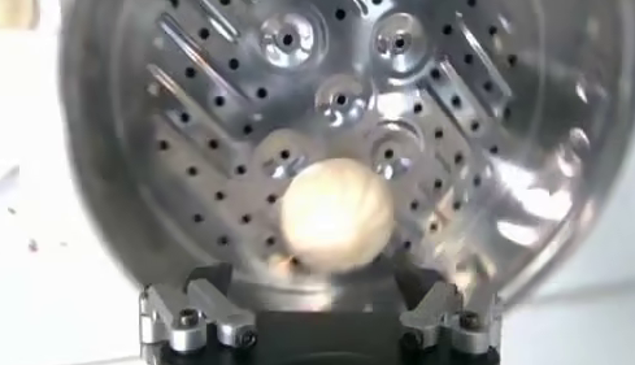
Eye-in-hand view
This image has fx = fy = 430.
For this image, is the spot at 333,208 less than 600 mm away from the camera? Reply YES or NO. -> YES
For this image, is the spot at 101,96 less than 100 mm away from the camera? Reply YES or NO. -> NO
For this image, is the spot at 165,134 less than 110 mm away from the camera? Reply YES or NO. -> NO
